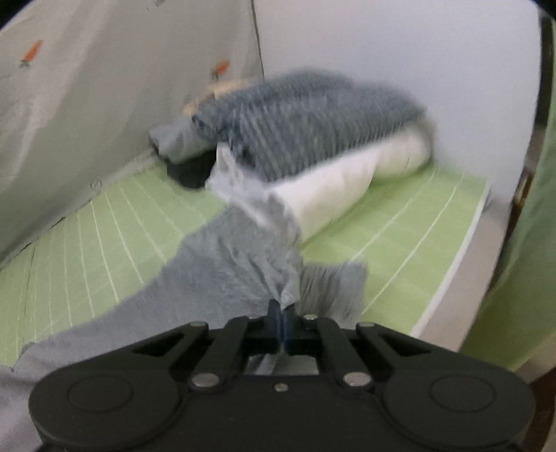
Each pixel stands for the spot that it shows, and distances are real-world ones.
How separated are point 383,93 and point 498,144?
0.196 m

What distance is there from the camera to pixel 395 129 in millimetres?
298

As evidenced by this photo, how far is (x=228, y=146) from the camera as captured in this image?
31.1cm

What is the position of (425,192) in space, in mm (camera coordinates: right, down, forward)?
(199, -64, 326)

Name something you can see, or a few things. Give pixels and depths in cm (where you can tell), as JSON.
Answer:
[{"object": "green grid mat", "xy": [399, 222], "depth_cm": 28.6}, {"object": "grey garment", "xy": [236, 264]}, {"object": "blue ribbed knit", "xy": [306, 121], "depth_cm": 25.3}, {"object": "white roll", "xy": [350, 181], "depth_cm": 26.7}]

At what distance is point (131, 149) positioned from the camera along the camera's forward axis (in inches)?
19.88

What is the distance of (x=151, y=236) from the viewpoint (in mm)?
321

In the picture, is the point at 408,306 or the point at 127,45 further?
the point at 127,45

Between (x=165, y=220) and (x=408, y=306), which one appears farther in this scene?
(x=165, y=220)

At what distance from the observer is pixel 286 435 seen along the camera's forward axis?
38 millimetres

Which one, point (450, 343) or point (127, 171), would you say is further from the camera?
point (127, 171)

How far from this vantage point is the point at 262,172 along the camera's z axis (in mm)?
250

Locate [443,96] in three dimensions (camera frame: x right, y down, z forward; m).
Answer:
(0.249, -0.220, 0.308)

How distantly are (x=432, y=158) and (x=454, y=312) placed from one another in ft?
0.965

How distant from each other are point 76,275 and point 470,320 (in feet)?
1.521

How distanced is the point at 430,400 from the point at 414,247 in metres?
0.239

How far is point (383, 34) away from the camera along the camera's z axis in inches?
12.49

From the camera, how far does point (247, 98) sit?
32.0cm
